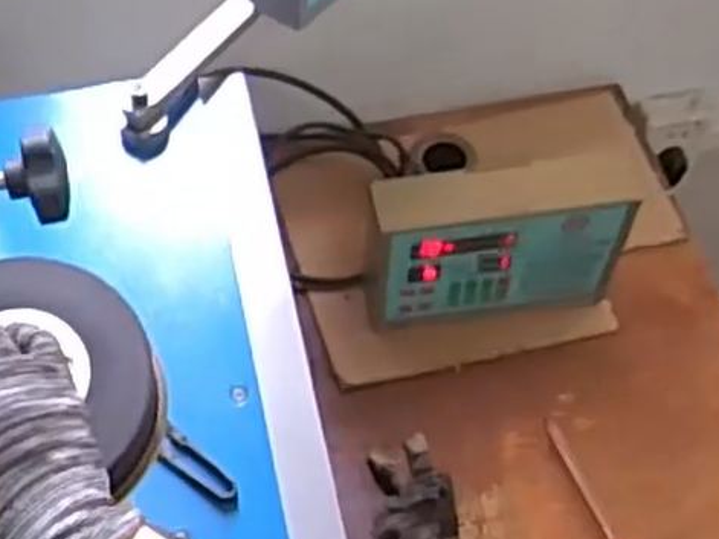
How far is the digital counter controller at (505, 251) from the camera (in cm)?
99.3
